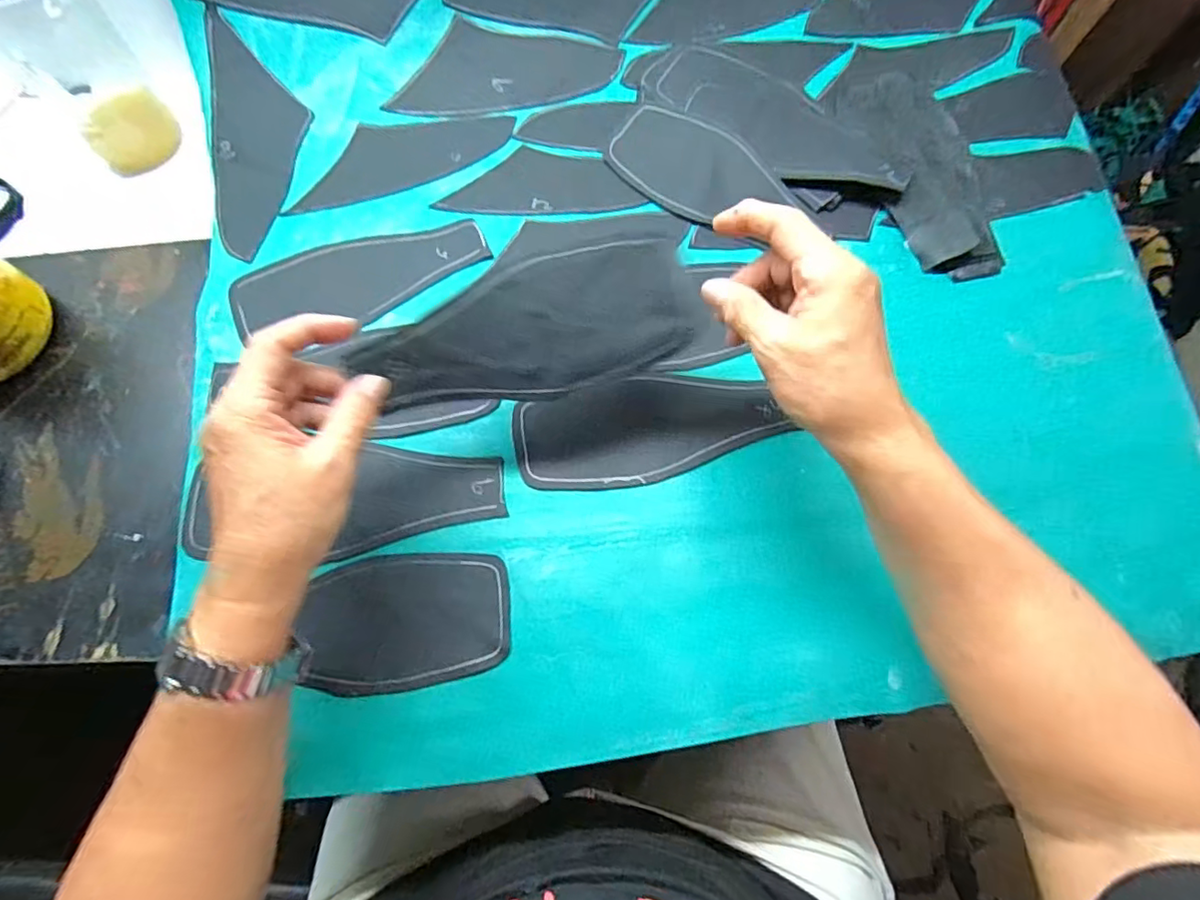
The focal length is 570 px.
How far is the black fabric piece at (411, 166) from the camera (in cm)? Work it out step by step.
Edge pixels: (288, 212), (513, 119)
Actual size ≈ 20.2 cm
Apparent size = √((513 − 288)² + (212 − 119)²) = 243 px
Distance from the camera = focal length × actual size ÷ apparent size = 570 × 20.2 ÷ 243 = 47.4 cm
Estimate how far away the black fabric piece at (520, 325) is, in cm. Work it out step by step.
Edge pixels: (348, 372), (690, 276)
Actual size ≈ 20.7 cm
Apparent size = √((690 − 348)² + (372 − 276)²) = 355 px
Distance from the camera = focal length × actual size ÷ apparent size = 570 × 20.7 ÷ 355 = 33.2 cm
